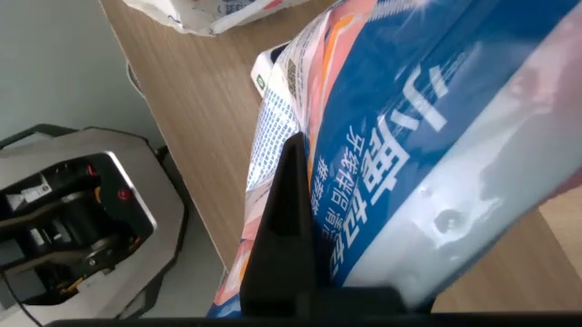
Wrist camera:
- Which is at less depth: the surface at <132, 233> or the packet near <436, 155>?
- the packet near <436, 155>
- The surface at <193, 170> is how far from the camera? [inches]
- roughly 14 in
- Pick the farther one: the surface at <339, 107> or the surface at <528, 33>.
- the surface at <339, 107>
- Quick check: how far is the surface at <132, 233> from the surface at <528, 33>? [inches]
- roughly 34 in
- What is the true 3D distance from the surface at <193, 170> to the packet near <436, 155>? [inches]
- roughly 13 in
